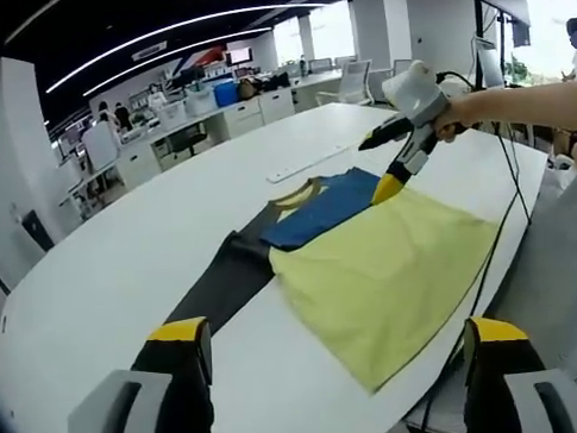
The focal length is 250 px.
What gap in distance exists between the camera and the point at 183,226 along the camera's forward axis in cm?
62.1

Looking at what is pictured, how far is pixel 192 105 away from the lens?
223.3 centimetres

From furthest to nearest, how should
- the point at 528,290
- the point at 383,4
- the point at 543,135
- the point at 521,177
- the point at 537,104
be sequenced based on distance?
the point at 383,4
the point at 543,135
the point at 521,177
the point at 528,290
the point at 537,104

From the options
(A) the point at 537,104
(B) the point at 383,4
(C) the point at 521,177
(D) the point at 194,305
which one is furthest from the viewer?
(B) the point at 383,4

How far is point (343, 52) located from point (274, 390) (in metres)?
6.536

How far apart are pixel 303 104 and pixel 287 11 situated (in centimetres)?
440.4

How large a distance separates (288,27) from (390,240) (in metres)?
7.560

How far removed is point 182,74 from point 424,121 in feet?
20.377

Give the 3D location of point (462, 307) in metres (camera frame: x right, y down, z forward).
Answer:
(0.230, 0.128, 0.266)

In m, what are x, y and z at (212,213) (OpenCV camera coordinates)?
(-0.199, -0.007, 0.635)

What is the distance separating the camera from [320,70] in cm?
400.8

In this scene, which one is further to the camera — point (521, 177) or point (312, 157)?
point (312, 157)

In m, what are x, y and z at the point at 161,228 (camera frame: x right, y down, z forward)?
(-0.363, 0.035, 0.645)

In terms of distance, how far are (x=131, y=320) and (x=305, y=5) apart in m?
6.576

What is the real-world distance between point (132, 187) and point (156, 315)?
2163 mm

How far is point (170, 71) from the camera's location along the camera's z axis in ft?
18.966

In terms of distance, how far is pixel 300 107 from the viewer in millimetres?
3432

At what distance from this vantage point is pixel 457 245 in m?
0.351

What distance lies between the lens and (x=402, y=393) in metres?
0.209

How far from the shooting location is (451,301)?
0.916 feet

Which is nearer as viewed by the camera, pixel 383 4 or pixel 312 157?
pixel 312 157

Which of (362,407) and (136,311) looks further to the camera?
(136,311)

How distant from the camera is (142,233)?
2.145 feet
